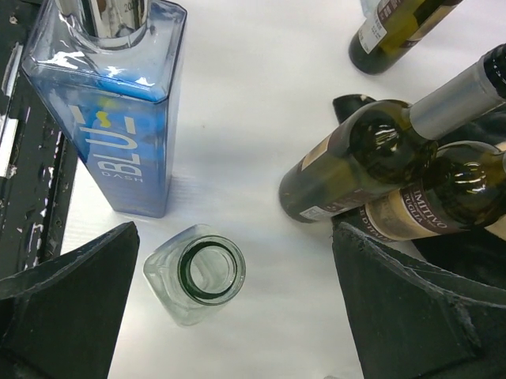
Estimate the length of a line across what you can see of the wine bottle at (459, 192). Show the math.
True span ≈ 7.3 cm
Edges: (452, 143), (466, 230)
Span in the image = √((466 - 452)² + (230 - 143)²) = 88 px
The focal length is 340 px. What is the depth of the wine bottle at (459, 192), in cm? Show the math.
Distance from the camera = focal length · true span / span in the image = 340 · 7.3 / 88 = 28.2 cm
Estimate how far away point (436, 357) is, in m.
0.07
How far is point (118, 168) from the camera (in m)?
0.23
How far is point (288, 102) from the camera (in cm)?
47.7
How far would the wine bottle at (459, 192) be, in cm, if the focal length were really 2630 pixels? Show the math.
Distance from the camera = focal length · true span / span in the image = 2630 · 7.3 / 88 = 218.2 cm
